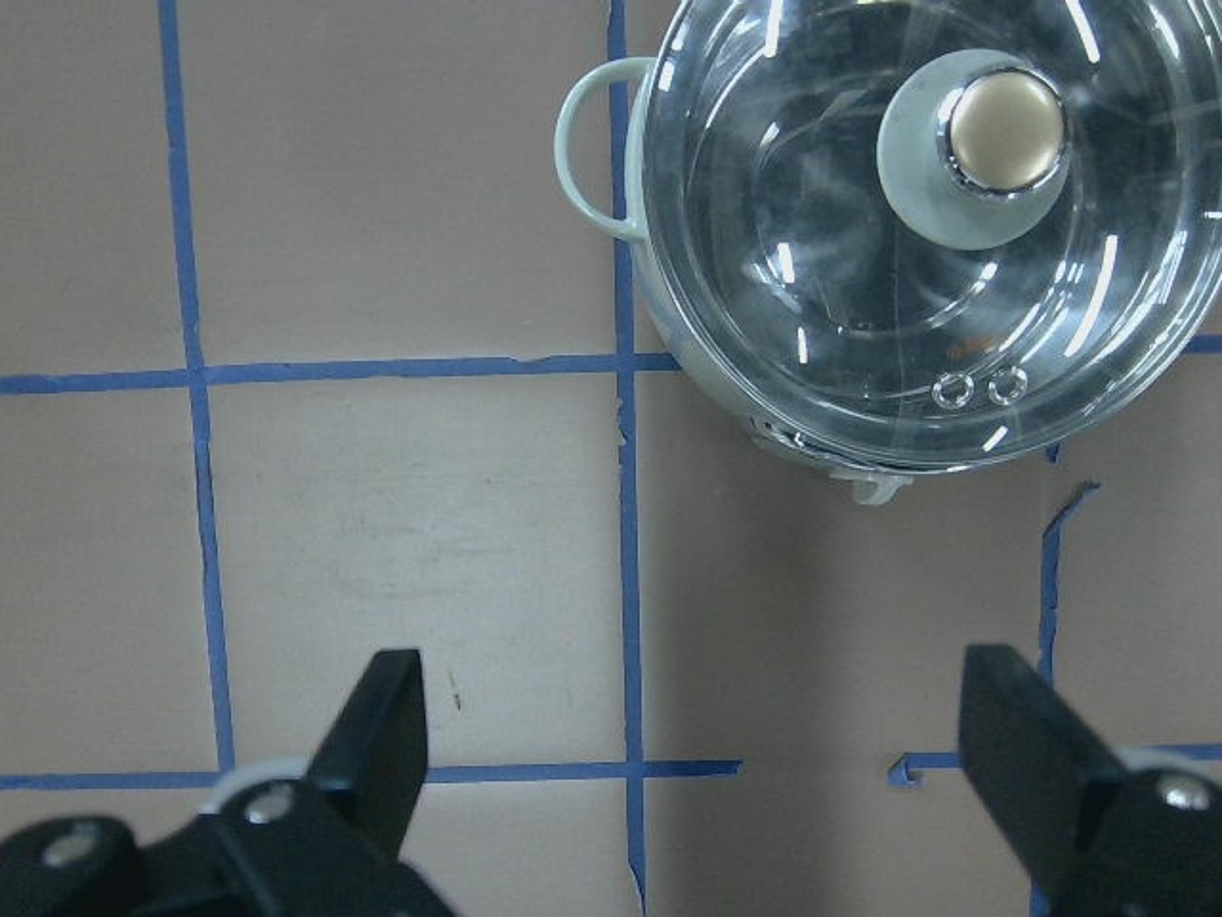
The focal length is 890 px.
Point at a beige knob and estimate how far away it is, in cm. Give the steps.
Pixel: (1007, 119)
Endpoints: (1007, 71), (1007, 191)
Span in the image = 191 − 71 = 120 px
True span ≈ 3.8 cm
Depth = focal length × true span / span in the image = 890 × 3.8 / 120 = 28.2 cm
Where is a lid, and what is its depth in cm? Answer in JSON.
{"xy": [936, 218], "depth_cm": 31.2}
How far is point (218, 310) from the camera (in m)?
0.489
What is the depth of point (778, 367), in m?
0.369
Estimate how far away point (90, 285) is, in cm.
48.8
